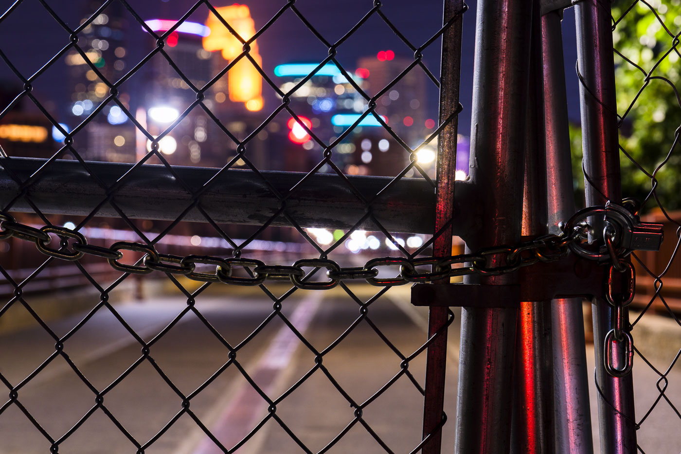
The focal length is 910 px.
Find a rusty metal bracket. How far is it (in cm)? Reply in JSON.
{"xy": [528, 289], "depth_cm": 76.4}
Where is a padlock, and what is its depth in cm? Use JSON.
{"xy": [633, 230], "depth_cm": 74.5}
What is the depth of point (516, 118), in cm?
74.4
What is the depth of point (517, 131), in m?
0.745
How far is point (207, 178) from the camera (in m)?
0.765
